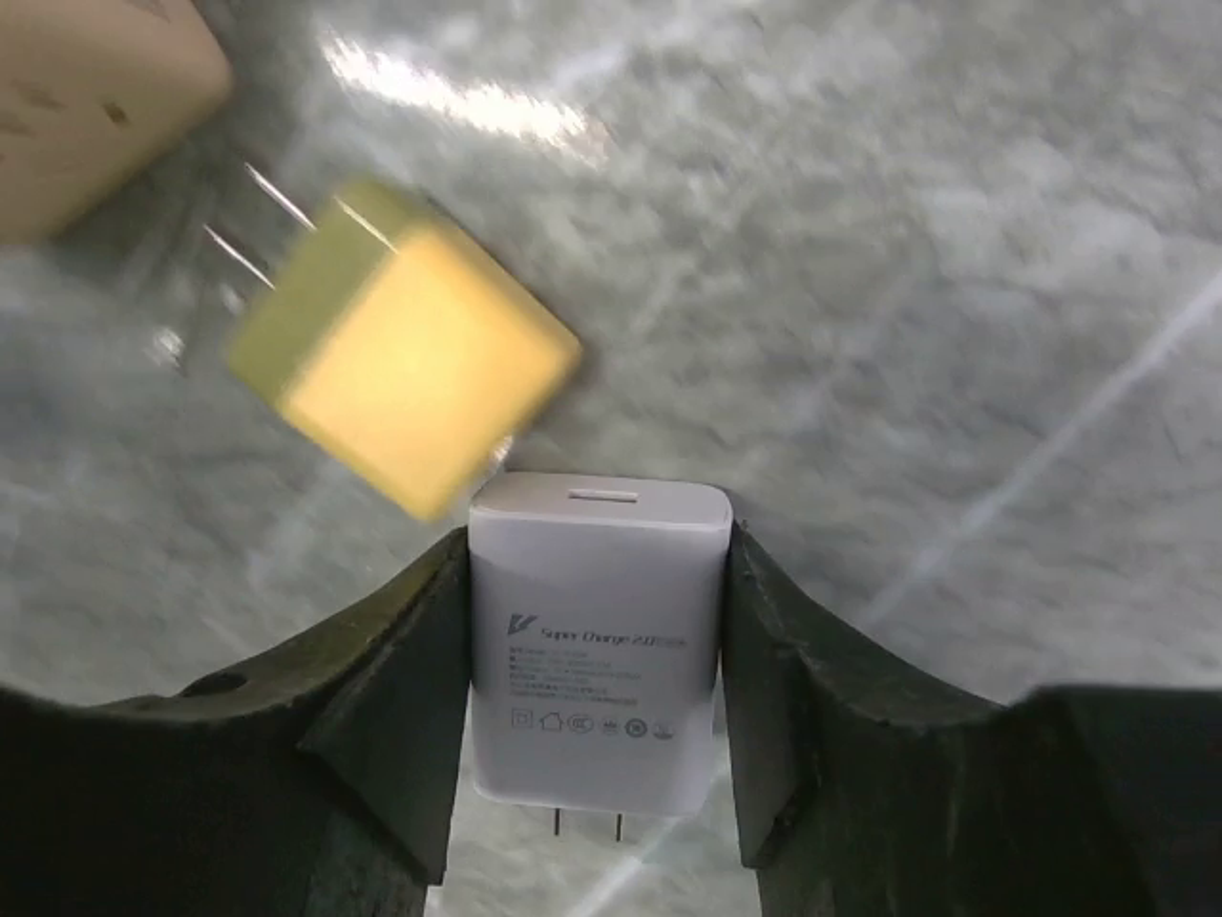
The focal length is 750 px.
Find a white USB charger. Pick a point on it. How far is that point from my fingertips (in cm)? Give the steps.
Where the fingertips would meet: at (598, 548), depth ≈ 14.9 cm
White USB charger: at (596, 572), depth ≈ 13.1 cm
Forward = object depth − fingertip depth = 13.1 − 14.9 = -1.8 cm
Right of the fingertips ≈ 0.0 cm
Down from the fingertips ≈ 0.2 cm
Total distance = √(forward² + right² + down²) = √((-1.8)² + 0.0² + 0.2²) = 1.8 cm
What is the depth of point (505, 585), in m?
0.13
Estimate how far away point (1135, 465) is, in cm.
14.1
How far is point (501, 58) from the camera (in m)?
0.13
